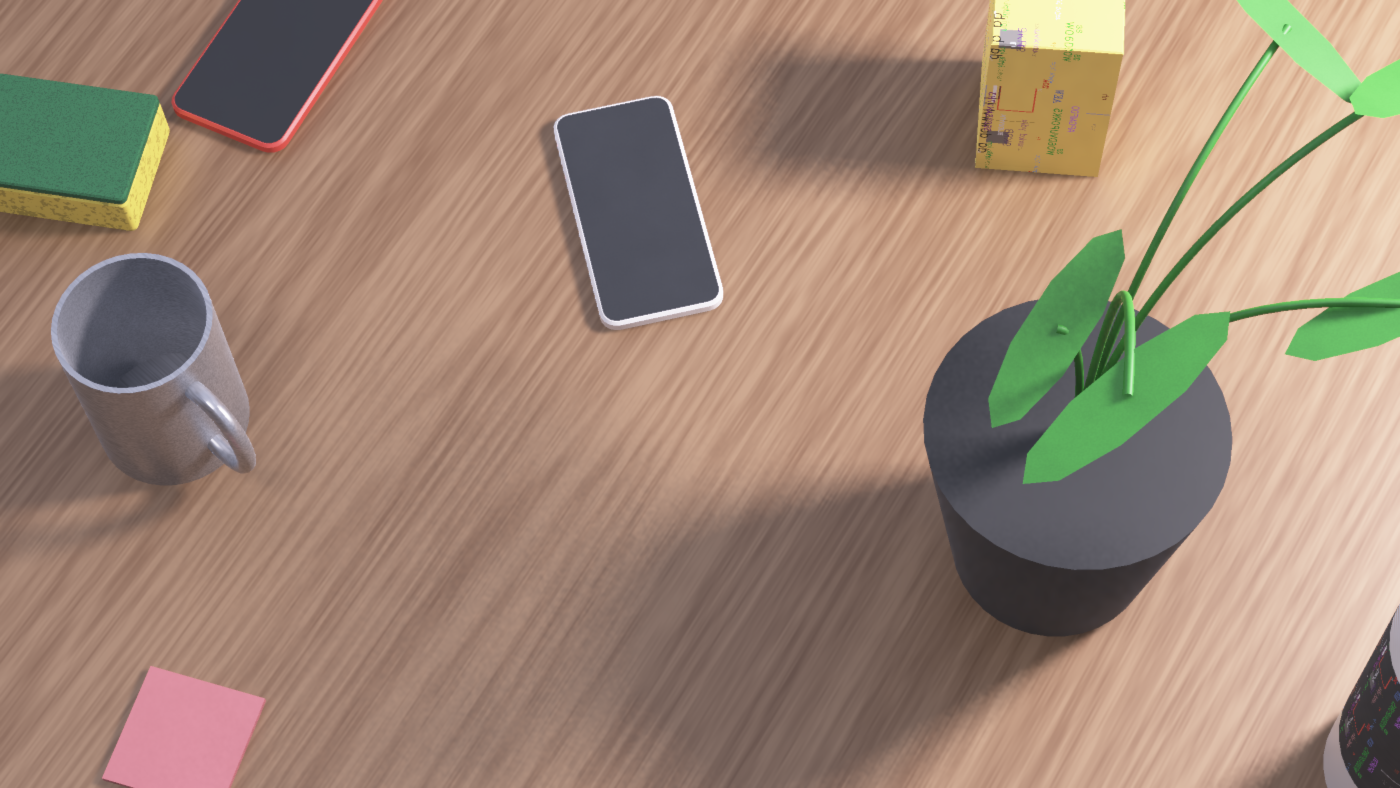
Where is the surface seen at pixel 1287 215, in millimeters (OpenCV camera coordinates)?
(330, -100, 1433)

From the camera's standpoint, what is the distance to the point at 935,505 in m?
1.353

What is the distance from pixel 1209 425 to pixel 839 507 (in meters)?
0.220

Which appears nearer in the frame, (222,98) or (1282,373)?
(1282,373)

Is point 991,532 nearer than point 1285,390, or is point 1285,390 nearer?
point 991,532

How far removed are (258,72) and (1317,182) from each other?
24.07 inches

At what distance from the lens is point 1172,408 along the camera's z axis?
122.8 cm

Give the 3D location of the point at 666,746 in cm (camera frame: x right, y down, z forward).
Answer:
(-1.7, 17.9, 129.3)

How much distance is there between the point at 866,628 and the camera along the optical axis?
4.334ft

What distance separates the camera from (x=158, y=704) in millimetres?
1307

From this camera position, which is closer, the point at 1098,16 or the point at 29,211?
the point at 1098,16

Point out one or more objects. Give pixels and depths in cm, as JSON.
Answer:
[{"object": "box", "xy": [1048, 84], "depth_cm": 137.4}, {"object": "mug", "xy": [144, 344], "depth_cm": 138.8}]

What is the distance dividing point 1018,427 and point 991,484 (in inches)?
1.32

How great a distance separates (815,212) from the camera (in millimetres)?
1441

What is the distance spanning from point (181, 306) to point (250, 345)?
0.212 ft

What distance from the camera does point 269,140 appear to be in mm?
1463

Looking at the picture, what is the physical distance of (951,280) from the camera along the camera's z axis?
4.653 ft

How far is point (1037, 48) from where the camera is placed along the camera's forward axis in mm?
1346
